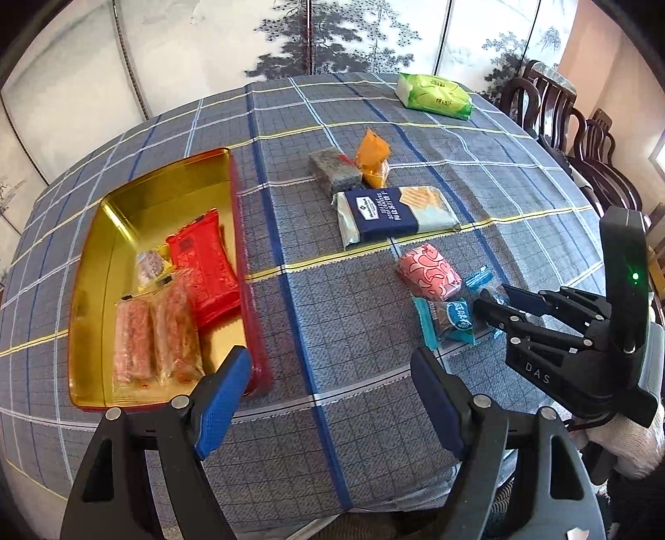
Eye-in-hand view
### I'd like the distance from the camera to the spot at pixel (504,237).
about 24.2 cm

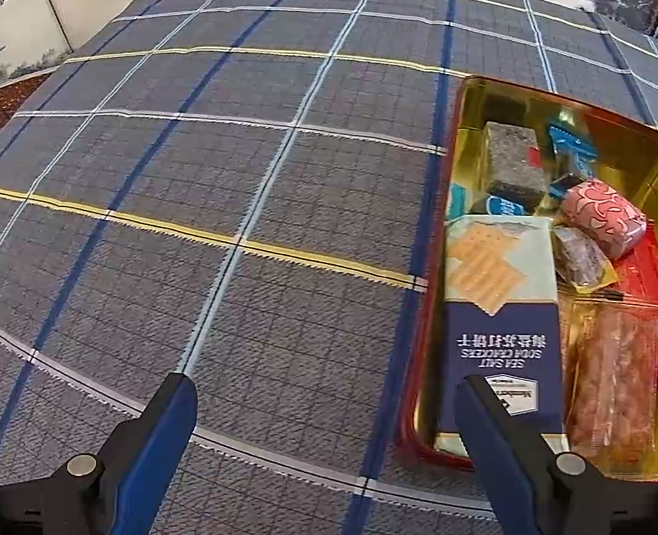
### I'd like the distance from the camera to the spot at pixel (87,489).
about 6.2 cm

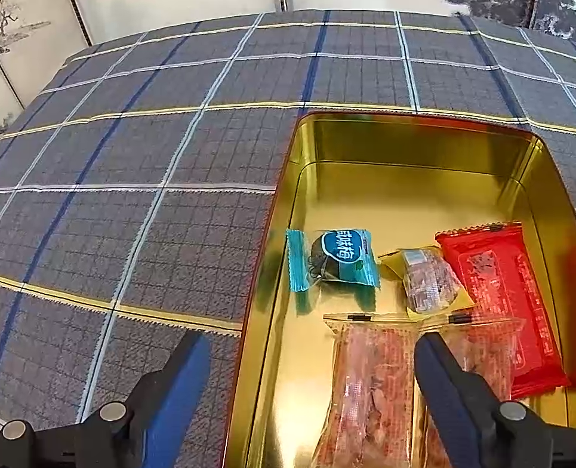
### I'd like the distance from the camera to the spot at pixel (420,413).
about 15.2 cm

